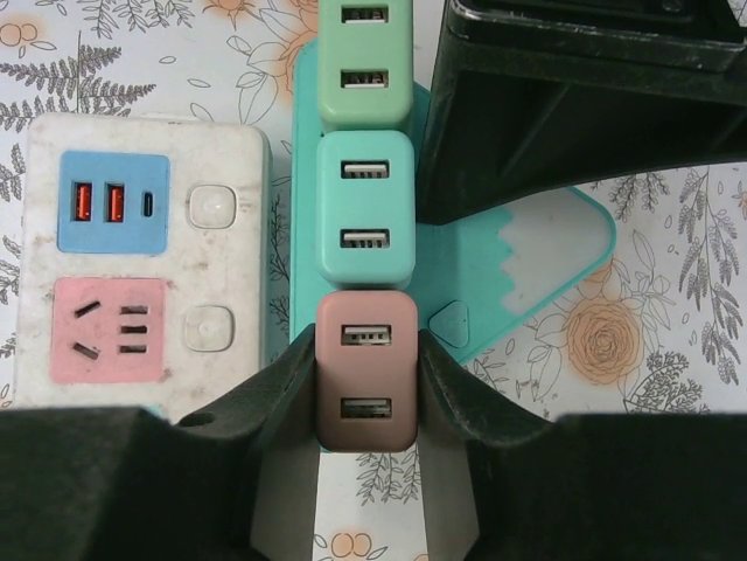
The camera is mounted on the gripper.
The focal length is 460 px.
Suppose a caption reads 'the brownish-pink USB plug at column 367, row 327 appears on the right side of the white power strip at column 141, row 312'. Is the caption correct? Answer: yes
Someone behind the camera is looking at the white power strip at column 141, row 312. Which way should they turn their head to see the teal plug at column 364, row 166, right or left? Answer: right
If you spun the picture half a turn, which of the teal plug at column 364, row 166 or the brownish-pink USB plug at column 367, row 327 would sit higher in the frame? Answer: the brownish-pink USB plug
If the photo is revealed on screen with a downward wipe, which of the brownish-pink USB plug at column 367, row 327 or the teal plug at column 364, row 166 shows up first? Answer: the teal plug
